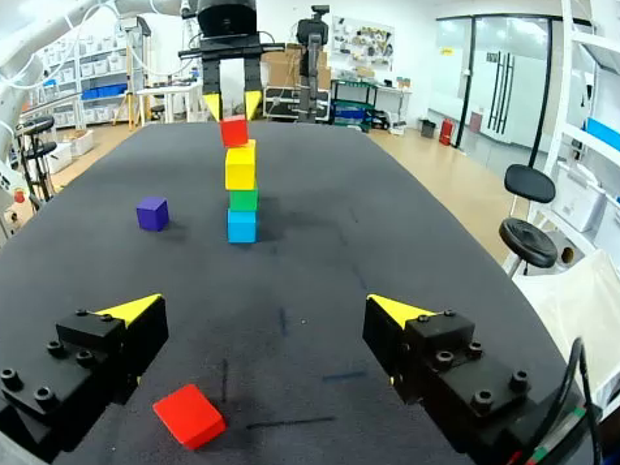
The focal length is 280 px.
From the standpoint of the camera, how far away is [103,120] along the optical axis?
3479mm

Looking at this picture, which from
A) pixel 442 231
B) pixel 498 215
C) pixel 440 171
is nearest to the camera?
pixel 442 231

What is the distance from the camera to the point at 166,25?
3050 mm

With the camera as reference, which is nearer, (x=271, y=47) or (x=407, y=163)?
(x=271, y=47)

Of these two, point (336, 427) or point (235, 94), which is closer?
point (336, 427)

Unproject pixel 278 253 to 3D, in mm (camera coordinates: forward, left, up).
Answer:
(298, 34, -23)

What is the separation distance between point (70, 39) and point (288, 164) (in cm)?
527.1

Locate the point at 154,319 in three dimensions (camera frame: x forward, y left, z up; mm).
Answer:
(87, 56, -34)

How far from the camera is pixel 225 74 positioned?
11.877 feet

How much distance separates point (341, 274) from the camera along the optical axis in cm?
28.1

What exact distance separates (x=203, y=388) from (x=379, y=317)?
141 mm

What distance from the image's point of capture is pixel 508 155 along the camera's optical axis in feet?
10.466

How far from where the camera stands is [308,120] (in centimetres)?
271.3

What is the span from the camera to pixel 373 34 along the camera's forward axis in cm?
384.1

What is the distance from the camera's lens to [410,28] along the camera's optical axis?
381.3 centimetres

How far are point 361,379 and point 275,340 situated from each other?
75mm

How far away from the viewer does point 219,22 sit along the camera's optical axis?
22.8 cm

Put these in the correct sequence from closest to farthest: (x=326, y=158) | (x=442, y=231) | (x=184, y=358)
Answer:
(x=184, y=358)
(x=442, y=231)
(x=326, y=158)

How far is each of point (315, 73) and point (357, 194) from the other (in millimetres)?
2514

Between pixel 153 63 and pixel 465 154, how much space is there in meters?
5.467

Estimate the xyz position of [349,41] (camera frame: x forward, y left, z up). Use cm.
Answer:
(386.7, -79.4, 323.9)

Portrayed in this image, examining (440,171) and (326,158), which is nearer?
(326,158)

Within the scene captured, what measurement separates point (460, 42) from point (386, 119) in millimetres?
2126
